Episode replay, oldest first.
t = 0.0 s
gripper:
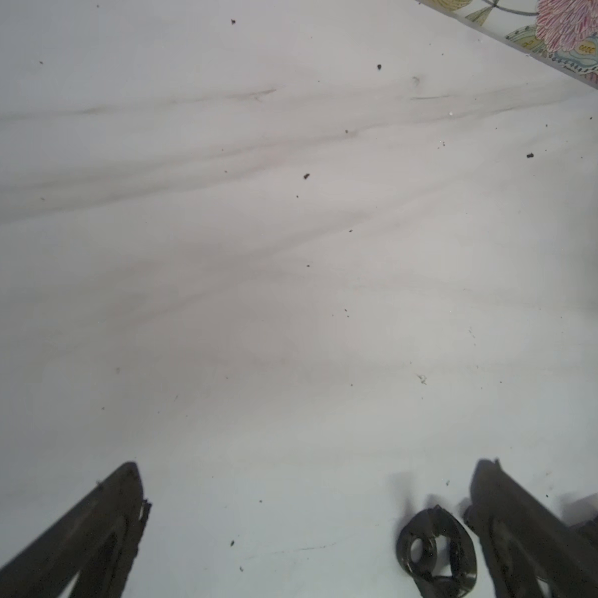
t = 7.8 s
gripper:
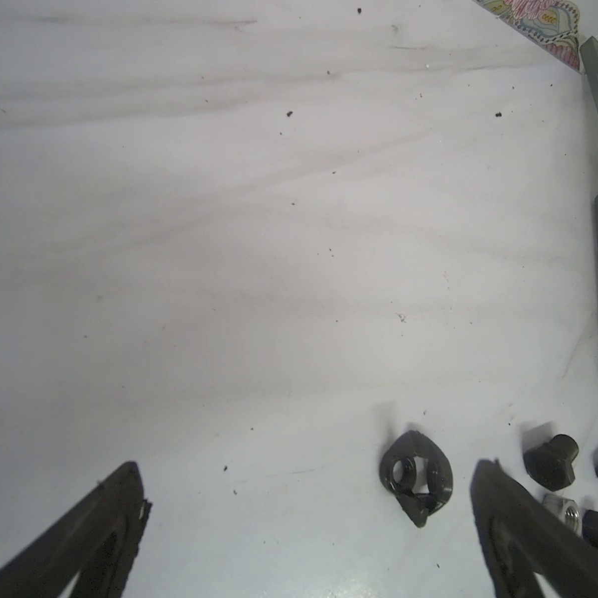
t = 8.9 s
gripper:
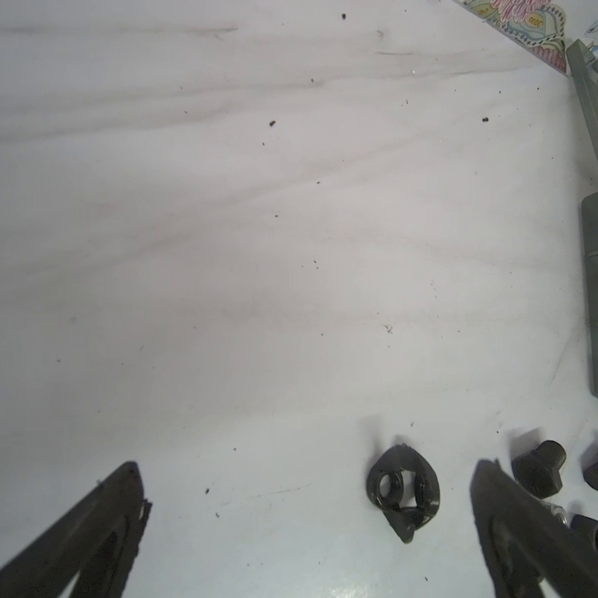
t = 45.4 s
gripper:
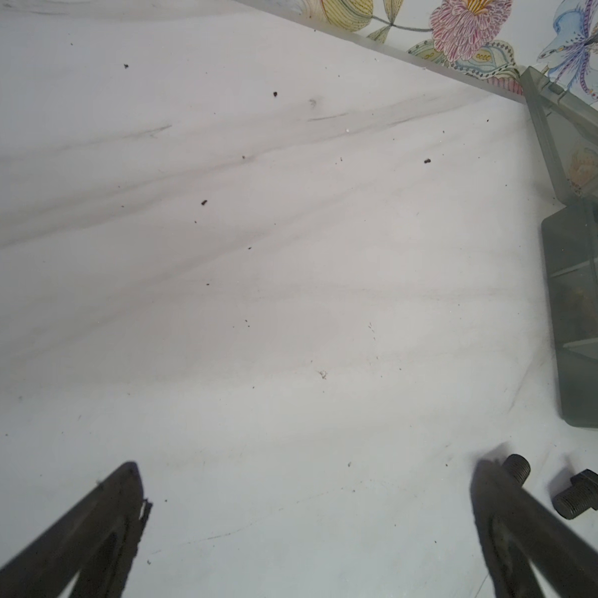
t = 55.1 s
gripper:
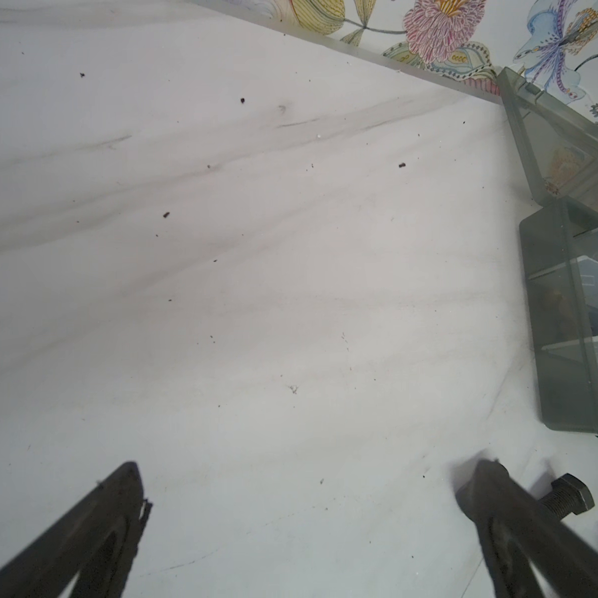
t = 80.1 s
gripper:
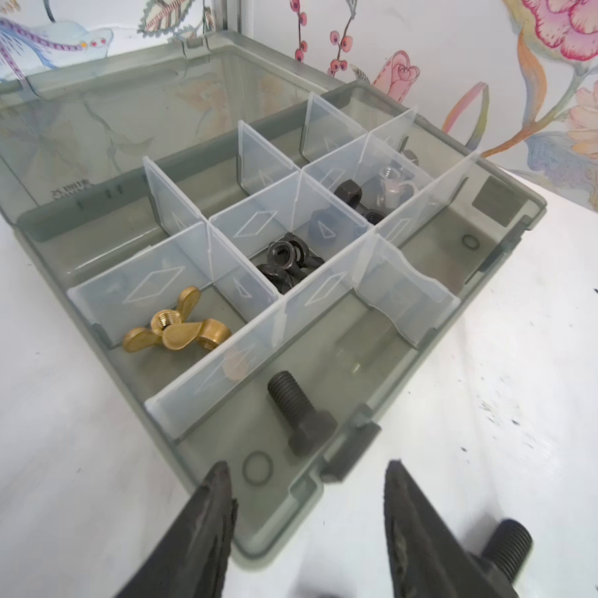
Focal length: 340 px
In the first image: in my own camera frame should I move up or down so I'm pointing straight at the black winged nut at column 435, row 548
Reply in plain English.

Nudge it down.

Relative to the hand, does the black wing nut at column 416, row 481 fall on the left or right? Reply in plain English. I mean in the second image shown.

Right for the black wing nut at column 416, row 481.

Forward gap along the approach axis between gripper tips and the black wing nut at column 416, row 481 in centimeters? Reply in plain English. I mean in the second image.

About 5.4 centimeters, forward only.

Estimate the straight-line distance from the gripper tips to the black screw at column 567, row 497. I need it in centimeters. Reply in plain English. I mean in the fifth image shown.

Something like 25.9 centimeters.

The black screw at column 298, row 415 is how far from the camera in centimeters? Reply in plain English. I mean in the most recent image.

17.4 centimeters from the camera.

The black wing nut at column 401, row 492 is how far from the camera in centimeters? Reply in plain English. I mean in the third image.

The black wing nut at column 401, row 492 sits about 17.2 centimeters away.

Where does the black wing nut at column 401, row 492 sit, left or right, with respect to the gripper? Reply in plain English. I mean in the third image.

Pretty sure it's right.

